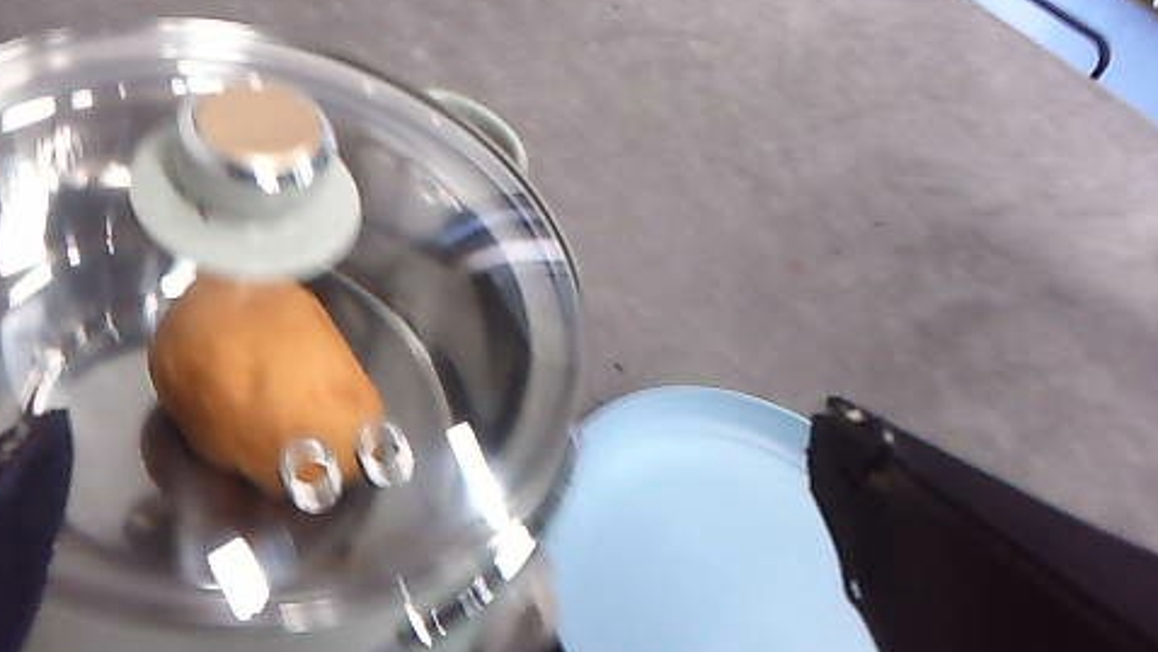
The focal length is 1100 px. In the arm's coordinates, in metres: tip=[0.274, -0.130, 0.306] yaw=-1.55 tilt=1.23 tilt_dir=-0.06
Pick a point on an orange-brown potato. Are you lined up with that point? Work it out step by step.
Orange-brown potato: at (253, 374)
Spot straight below the gripper: below the picture
Error right in the picture ≈ -0.027 m
Error up in the picture ≈ 0.167 m
Picture right, in the arm's axes = (cos(yaw), sin(yaw)) = (cos(-1.55), sin(-1.55)) = (0.021, -1.000)
Picture up, in the arm's axes = (-sin(yaw), cos(yaw)) = (1.000, 0.021)
Move = error right × picture right + error up × picture up = -0.027 × (0.021, -1.000) + 0.167 × (1.000, 0.021) = (0.166, 0.031) m
New position = tip + move = (0.274, -0.130) + (0.166, 0.031) = (0.440, -0.099) m
Length of the move = √(0.166² + 0.031²) = 0.169 m
Lined up (within 0.02 m)? 0.169 ≥ 0.02, so no
